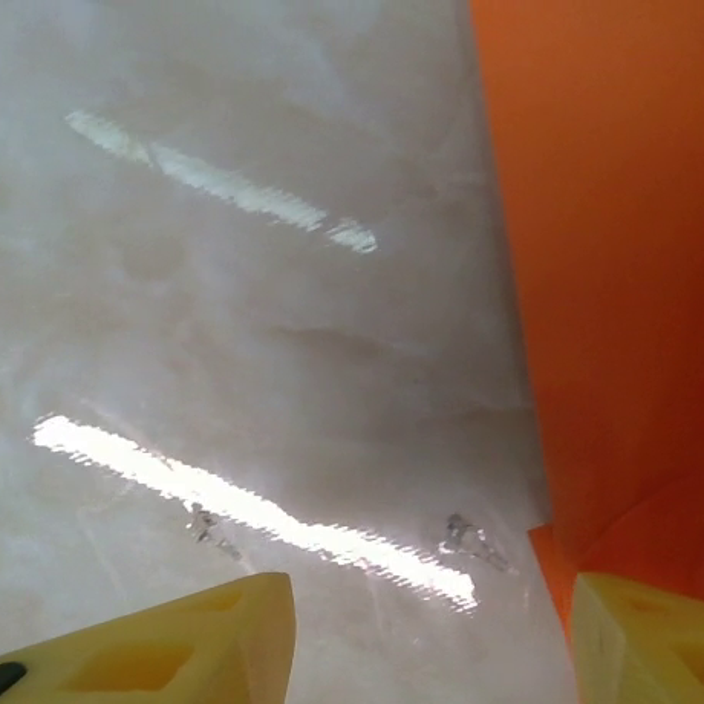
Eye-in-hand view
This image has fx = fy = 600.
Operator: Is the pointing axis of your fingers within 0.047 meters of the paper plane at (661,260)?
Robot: No
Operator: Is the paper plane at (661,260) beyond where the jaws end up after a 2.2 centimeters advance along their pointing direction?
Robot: Yes
